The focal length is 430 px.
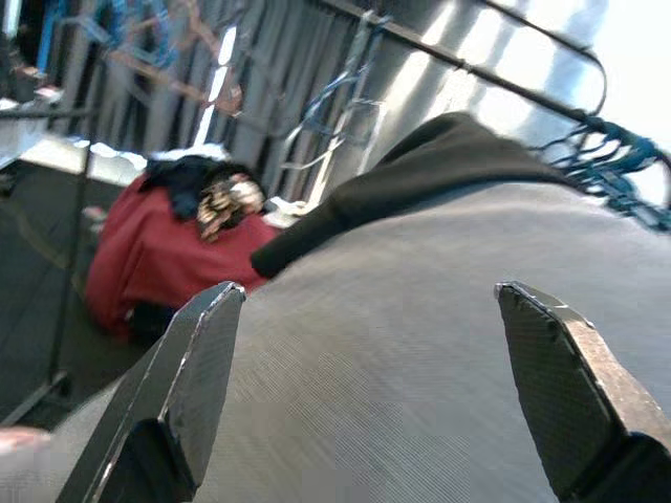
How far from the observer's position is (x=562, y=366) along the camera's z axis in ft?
0.261

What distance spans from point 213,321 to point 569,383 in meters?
0.070

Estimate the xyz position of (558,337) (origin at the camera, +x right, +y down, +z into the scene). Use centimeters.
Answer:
(4.3, 1.7, 8.2)

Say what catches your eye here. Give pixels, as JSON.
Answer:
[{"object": "red garment", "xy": [158, 262]}]

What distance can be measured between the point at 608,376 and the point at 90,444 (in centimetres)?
8.5

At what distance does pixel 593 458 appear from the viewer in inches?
2.75

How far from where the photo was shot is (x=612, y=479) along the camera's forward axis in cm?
6.8

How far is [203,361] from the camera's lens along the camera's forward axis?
3.19 inches

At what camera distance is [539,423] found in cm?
8.7

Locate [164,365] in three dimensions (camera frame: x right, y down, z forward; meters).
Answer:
(-0.031, 0.020, 0.074)

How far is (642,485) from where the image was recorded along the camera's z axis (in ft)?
0.215

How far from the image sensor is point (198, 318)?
83 millimetres

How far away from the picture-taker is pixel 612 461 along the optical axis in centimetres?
6.7

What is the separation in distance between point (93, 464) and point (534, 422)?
0.083 metres
